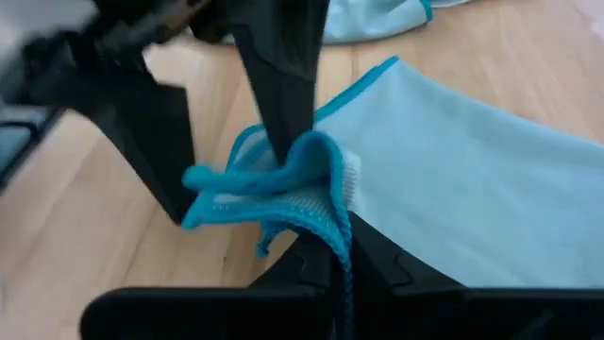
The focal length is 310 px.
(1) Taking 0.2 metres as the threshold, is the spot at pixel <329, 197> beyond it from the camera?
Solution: No
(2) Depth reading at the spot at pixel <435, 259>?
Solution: Roughly 0.146 metres from the viewpoint.
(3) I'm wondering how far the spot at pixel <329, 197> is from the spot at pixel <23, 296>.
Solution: I get 0.171 metres.
